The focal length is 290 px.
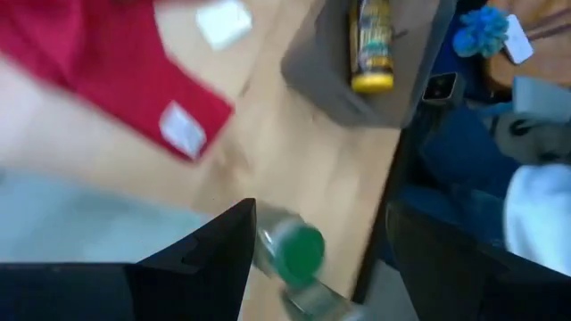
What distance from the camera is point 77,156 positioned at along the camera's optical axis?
236mm

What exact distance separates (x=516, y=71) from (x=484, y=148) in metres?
0.420

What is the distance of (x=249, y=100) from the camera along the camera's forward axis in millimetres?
309

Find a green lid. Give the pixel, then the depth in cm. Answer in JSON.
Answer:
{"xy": [297, 252], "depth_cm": 21.3}

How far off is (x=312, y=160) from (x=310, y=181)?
0.025m

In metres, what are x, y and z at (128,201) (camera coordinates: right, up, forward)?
(-0.141, -0.033, 0.253)

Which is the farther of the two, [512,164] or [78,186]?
[512,164]

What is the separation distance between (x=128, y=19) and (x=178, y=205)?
16.9 centimetres

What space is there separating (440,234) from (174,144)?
0.231m

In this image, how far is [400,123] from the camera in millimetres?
320

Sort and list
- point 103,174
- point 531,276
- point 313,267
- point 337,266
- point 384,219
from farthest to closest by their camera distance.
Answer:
point 384,219 > point 337,266 > point 103,174 > point 313,267 > point 531,276

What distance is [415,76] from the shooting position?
37.5cm

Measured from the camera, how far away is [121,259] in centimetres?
25.1

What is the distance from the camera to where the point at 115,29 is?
0.232 meters

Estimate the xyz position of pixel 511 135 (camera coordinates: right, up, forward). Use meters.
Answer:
(0.708, 0.091, 0.905)

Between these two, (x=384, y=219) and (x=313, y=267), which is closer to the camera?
(x=313, y=267)

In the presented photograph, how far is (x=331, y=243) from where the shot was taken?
14.27 inches

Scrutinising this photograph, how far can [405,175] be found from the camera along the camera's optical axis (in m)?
0.423
